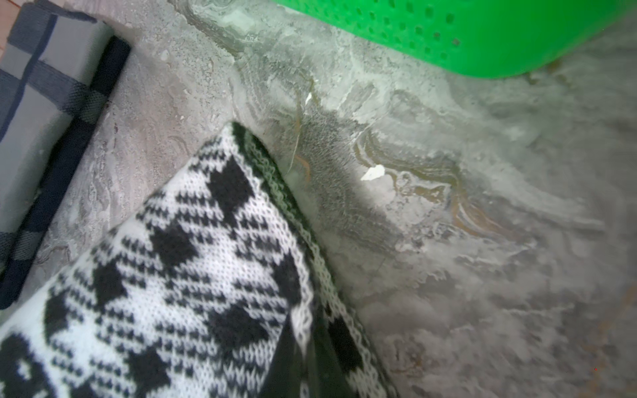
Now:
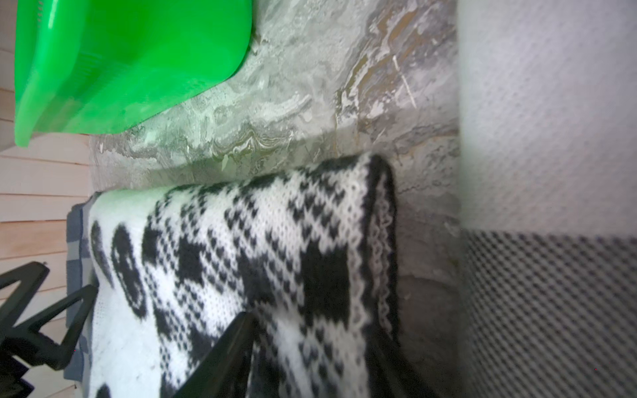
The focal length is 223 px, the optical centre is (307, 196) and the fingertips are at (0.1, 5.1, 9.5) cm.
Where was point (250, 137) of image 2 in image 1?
[445, 183]
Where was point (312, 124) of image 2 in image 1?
[580, 265]
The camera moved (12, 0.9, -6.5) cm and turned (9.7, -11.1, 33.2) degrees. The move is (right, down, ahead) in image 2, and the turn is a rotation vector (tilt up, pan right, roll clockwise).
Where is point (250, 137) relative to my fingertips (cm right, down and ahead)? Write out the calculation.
Match in image 1: (445, 183)
Lens distortion: small
Without the rotation = (445, 183) rotated by (-9.7, 11.1, -33.2) degrees = (482, 124)
Shift in x = 482 - 250 = 232 px
Pixels from centre = 482 - 307 = 175 px
Depth = (focal length · move right - pixels from centre · move ahead) / shift = (223 · 12 - 175 · (-6.5)) / 232 = (2676 - (-1137.5)) / 232 = 3813.5 / 232 = 16.4 cm
Right of the camera ≈ -4.2 cm
Down from the camera ≈ -4.1 cm
From the fingertips = (right, down, depth) - fingertips = (-4.2, -4.1, 16.4) - (0.1, 5.1, 9.5) = (-4.3, -9.2, 6.9) cm
Between the fingers? no
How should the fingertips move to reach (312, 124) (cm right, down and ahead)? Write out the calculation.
Match in image 1: (580, 265)
Lens distortion: small
Without the rotation = (580, 265) rotated by (-9.7, 11.1, -33.2) degrees = (728, 98)
Shift in x = 728 - 312 = 416 px
Pixels from centre = 728 - 307 = 421 px
Depth = (focal length · move right - pixels from centre · move ahead) / shift = (223 · 12 - 421 · (-6.5)) / 416 = (2676 - (-2736.5)) / 416 = 5412.5 / 416 = 13.0 cm
Right of the camera ≈ 0.3 cm
Down from the camera ≈ -3.9 cm
From the fingertips = (right, down, depth) - fingertips = (0.3, -3.9, 13.0) - (0.1, 5.1, 9.5) = (0.2, -9.0, 3.5) cm
Between the fingers? no
